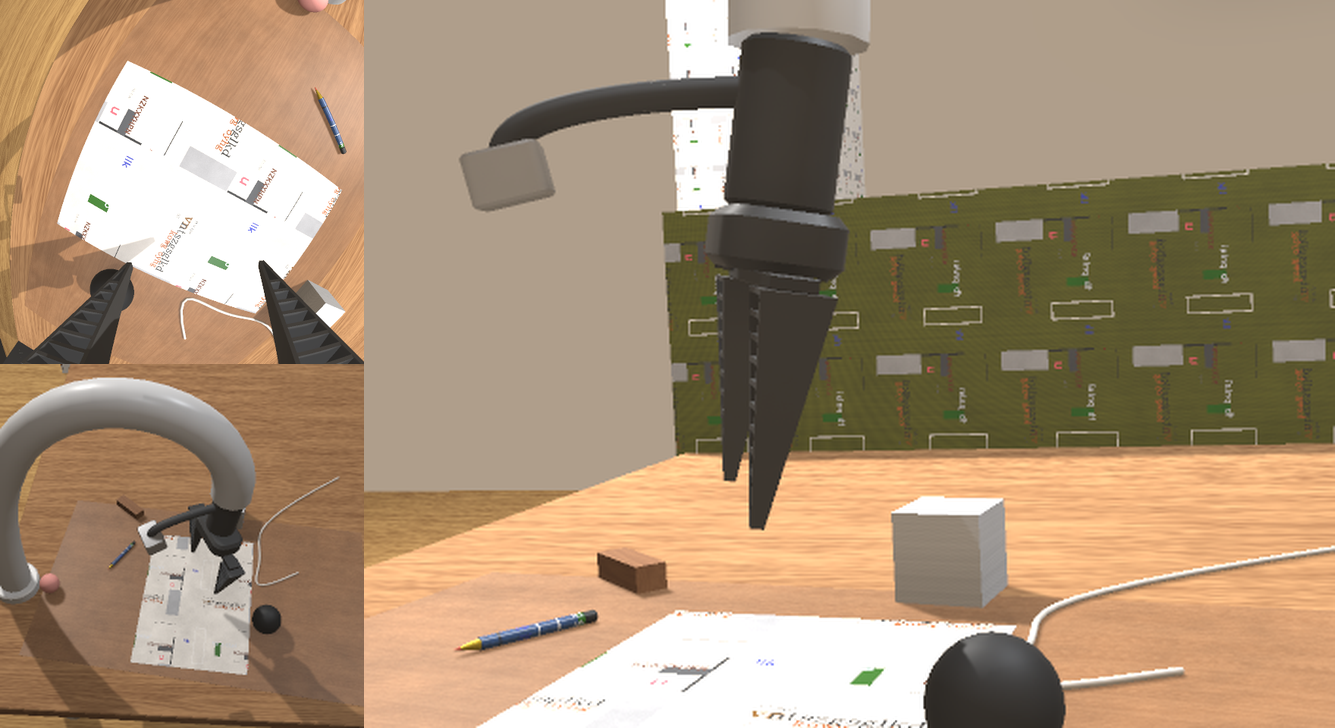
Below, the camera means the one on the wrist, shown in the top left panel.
point (x=19, y=11) vs point (x=102, y=113), which is further away
Reply in plain English.
Answer:
Point (x=19, y=11) is further away.
the block at (x=320, y=302) vs point (x=55, y=33), which is further away
Reply in plain English.
Answer:
Point (x=55, y=33) is further away.
point (x=1, y=157) vs the pen at (x=331, y=122), which is further away
Reply in plain English.
Answer:
Point (x=1, y=157) is further away.
point (x=70, y=281) vs point (x=319, y=67), which is further away
Reply in plain English.
Answer:
Point (x=70, y=281) is further away.
